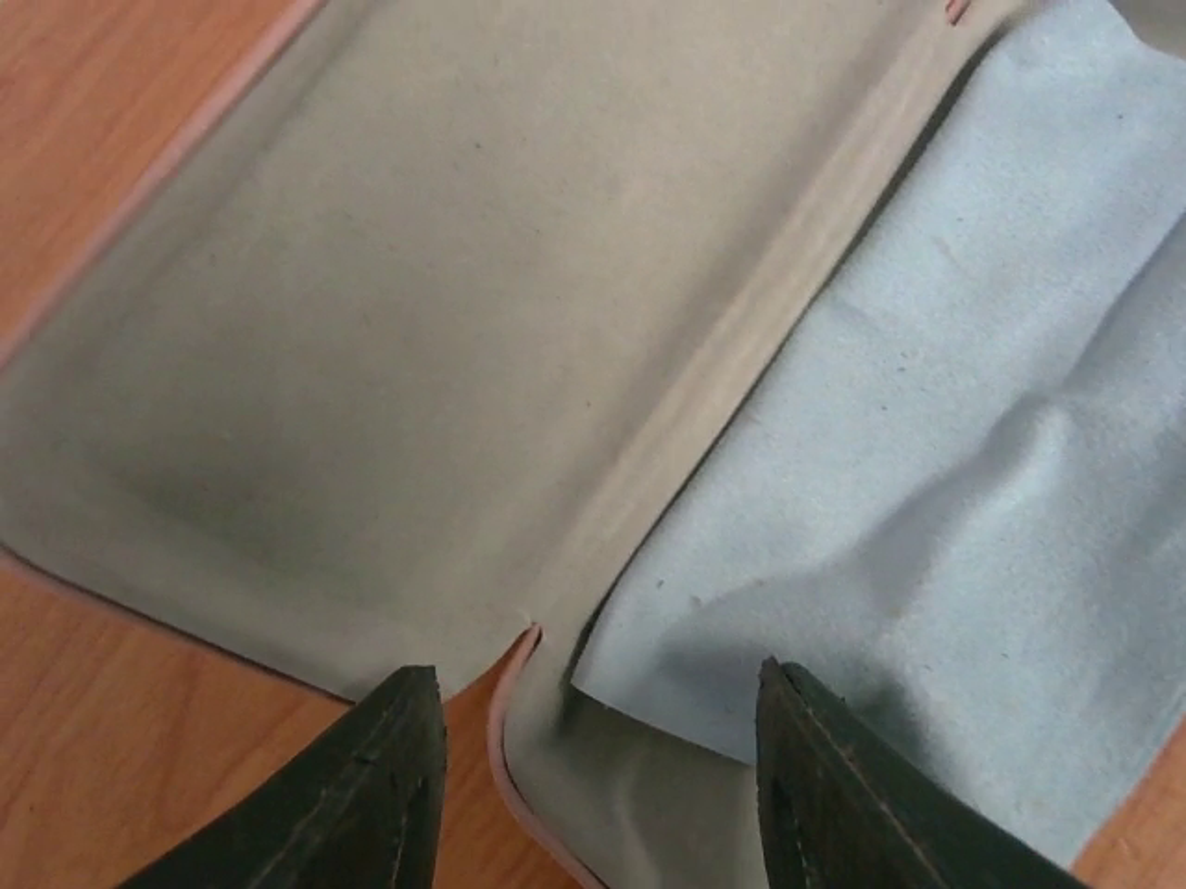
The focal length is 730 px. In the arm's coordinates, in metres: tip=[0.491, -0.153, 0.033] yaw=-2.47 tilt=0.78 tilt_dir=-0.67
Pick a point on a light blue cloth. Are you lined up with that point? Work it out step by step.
Light blue cloth: at (936, 513)
Where the gripper would land if lowered straight down: (621, 709)
Error right in the image ≈ 0.049 m
Error up in the image ≈ 0.028 m
Image right, in the arm's axes = (cos(yaw), sin(yaw)) = (cos(-2.47), sin(-2.47)) = (-0.783, -0.622)
Image up, in the arm's axes = (-sin(yaw), cos(yaw)) = (0.622, -0.783)
Move = error right · image right + error up · image up = 0.049 · (-0.783, -0.622) + 0.028 · (0.622, -0.783) = (-0.021, -0.052) m
New position = tip + move = (0.491, -0.153) + (-0.021, -0.052) = (0.470, -0.205) m
Distance to move = √((-0.021)² + (-0.052)²) = 0.056 m
Lined up (within 0.02 m)? 0.056 ≥ 0.02, so no
